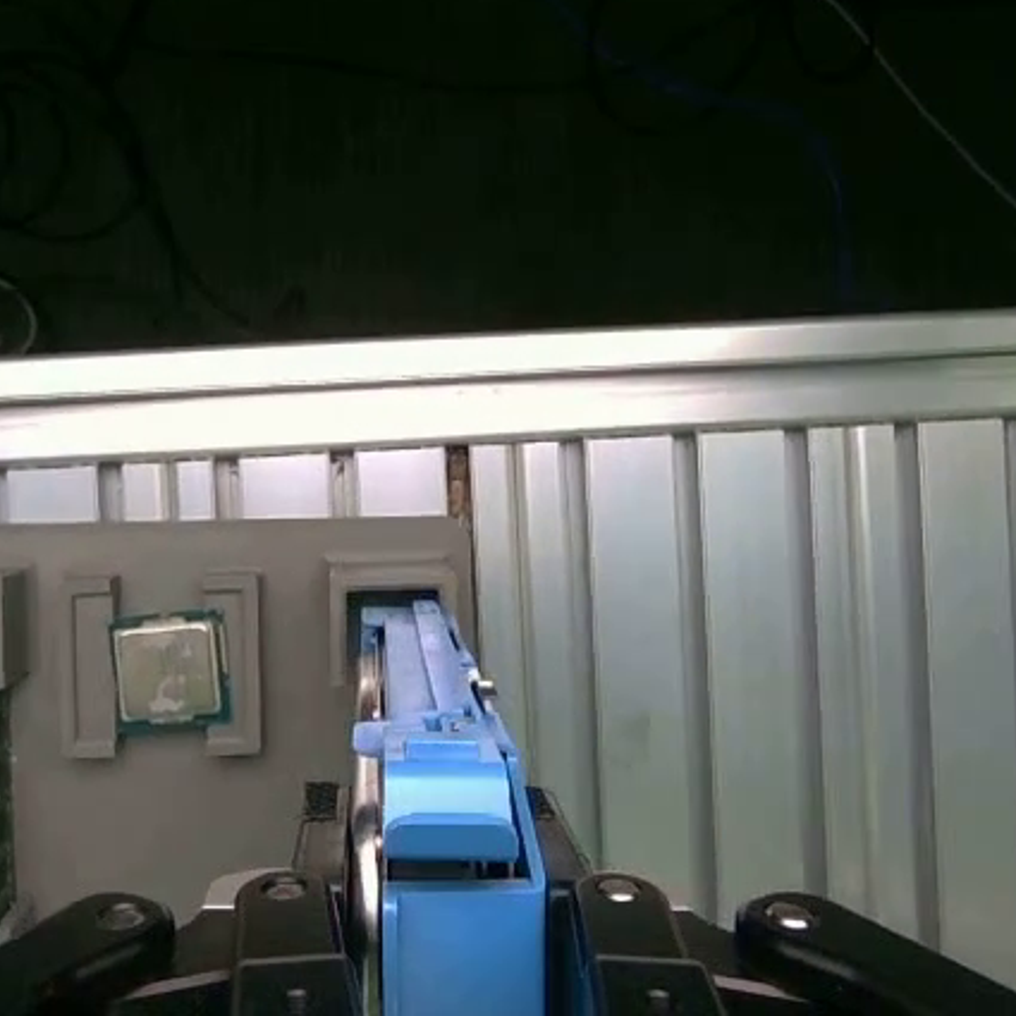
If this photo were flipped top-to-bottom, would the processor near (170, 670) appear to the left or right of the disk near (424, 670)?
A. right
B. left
B
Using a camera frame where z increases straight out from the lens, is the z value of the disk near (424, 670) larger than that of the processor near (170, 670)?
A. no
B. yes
A
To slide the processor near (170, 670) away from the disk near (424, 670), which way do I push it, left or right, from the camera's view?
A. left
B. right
A
